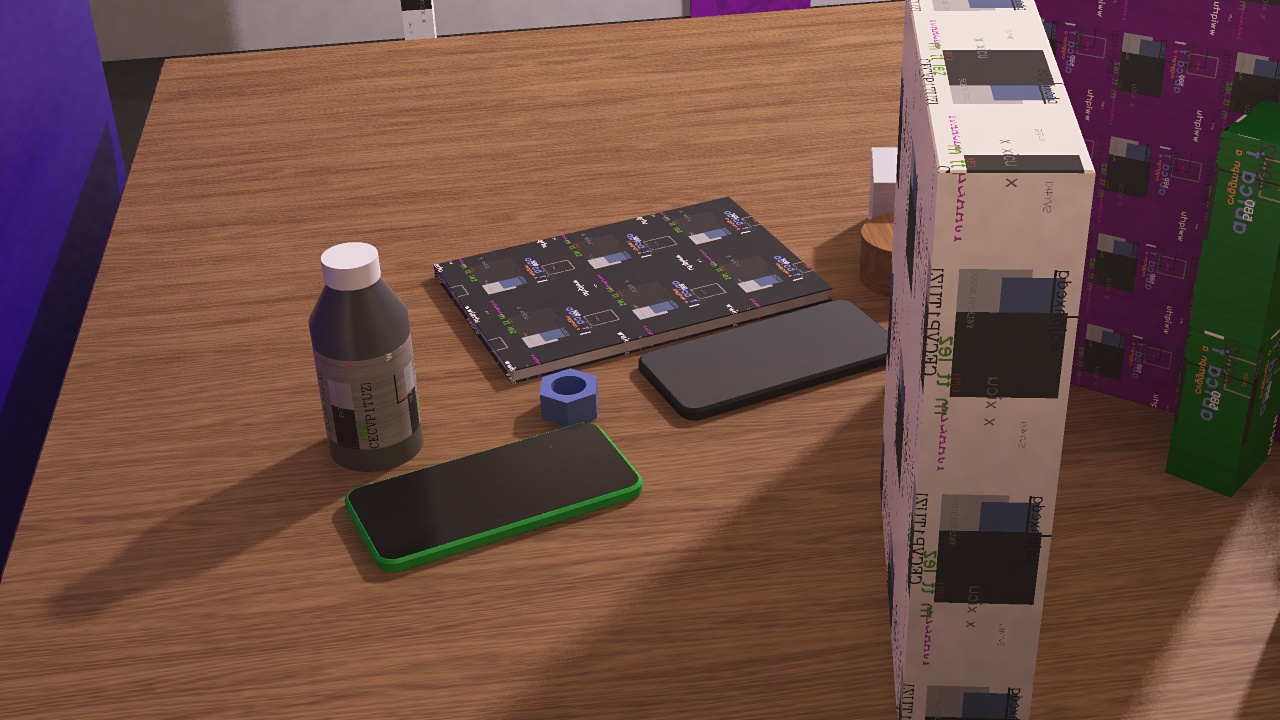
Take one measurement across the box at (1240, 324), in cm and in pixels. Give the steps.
Physical span ~ 20.6 cm
Edge pixels: (1213, 490), (1277, 103)
Span in the image = sqrt((1277 - 1213)**2 + (490 - 103)**2) = 392 px
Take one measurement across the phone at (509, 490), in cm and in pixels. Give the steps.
Physical span ~ 14.9 cm
Edge pixels: (360, 534), (624, 457)
Span in the image = sqrt((624 - 360)**2 + (534 - 457)**2) = 275 px
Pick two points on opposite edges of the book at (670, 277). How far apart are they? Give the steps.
Physical span ~ 22.2 cm
Edge pixels: (470, 325), (789, 250)
Span in the image = sqrt((789 - 470)**2 + (325 - 250)**2) = 328 px
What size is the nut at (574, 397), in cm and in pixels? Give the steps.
Physical span ~ 3.3 cm
Edge pixels: (540, 397), (597, 397)
Span in the image = 597 - 540 = 57 px
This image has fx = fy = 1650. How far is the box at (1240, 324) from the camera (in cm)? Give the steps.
Depth = focal length * physical span / span in the image = 1650 * 20.6 / 392 = 86.7 cm
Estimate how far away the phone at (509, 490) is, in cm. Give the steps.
Depth = focal length * physical span / span in the image = 1650 * 14.9 / 275 = 89.4 cm
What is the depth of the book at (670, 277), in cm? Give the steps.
Depth = focal length * physical span / span in the image = 1650 * 22.2 / 328 = 111.7 cm
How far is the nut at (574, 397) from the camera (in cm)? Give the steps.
Depth = focal length * physical span / span in the image = 1650 * 3.3 / 57 = 95.5 cm
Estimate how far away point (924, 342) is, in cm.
62.3
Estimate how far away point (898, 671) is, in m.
0.736
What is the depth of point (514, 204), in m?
1.195
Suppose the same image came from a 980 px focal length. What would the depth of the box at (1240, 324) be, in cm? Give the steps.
Depth = focal length * physical span / span in the image = 980 * 20.6 / 392 = 51.5 cm
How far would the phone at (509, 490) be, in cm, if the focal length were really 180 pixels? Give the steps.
Depth = focal length * physical span / span in the image = 180 * 14.9 / 275 = 9.8 cm
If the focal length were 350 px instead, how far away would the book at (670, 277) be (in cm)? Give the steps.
Depth = focal length * physical span / span in the image = 350 * 22.2 / 328 = 23.7 cm
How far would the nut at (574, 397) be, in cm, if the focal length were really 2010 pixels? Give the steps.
Depth = focal length * physical span / span in the image = 2010 * 3.3 / 57 = 116.4 cm
